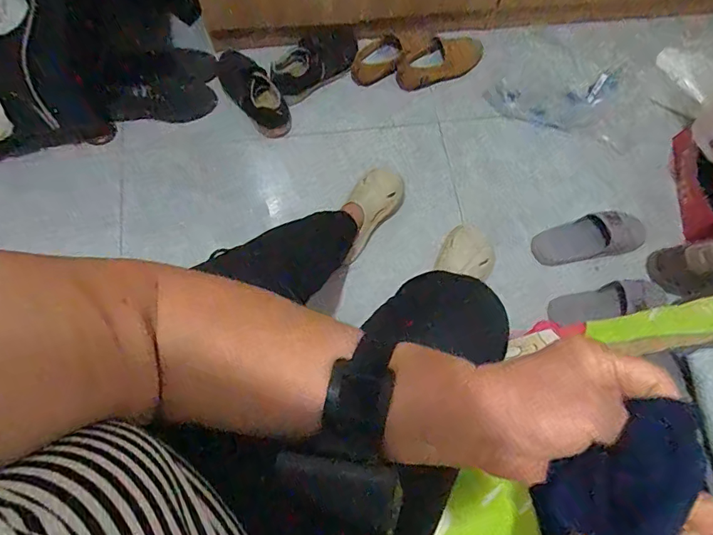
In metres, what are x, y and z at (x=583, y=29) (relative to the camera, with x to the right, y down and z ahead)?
(0.611, -0.640, 1.277)

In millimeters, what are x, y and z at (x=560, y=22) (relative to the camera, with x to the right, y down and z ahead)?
(557, -668, 1295)

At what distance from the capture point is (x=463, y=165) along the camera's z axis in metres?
1.25

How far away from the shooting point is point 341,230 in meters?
1.04

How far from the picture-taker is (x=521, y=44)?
50.41 inches

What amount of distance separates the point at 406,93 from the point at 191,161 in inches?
22.87

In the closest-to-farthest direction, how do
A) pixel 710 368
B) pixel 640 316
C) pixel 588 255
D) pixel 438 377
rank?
pixel 438 377 → pixel 710 368 → pixel 640 316 → pixel 588 255

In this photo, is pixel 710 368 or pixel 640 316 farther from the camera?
pixel 640 316

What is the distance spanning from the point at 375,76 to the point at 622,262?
78.3 centimetres

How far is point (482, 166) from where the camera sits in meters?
1.26

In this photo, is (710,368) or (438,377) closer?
(438,377)

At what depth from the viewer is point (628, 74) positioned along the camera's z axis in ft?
4.19

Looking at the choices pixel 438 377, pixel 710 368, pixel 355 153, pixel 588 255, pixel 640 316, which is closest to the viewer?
pixel 438 377

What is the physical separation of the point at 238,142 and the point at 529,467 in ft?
3.54

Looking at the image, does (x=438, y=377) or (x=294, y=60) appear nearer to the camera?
(x=438, y=377)

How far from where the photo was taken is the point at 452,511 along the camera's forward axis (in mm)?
472

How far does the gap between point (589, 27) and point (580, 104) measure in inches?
10.15

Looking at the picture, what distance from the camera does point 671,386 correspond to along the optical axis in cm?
24.6

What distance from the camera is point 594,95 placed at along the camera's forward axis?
1171 mm

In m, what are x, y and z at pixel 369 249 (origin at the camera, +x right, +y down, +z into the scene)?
(0.035, -0.051, 1.299)

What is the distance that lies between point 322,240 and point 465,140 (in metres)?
0.49

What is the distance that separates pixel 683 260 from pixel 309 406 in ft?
3.83

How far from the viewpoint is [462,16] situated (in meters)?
1.27
